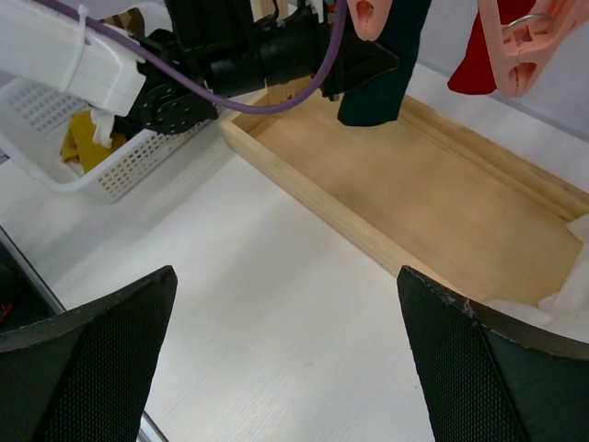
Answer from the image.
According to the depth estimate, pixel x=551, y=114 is 59.6 centimeters from the camera.
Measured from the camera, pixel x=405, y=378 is 41.6 centimeters away.
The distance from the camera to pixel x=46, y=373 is 7.1 centimeters.
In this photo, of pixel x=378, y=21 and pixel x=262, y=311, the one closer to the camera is pixel x=378, y=21.
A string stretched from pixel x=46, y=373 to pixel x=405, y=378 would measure 41.6 centimeters.
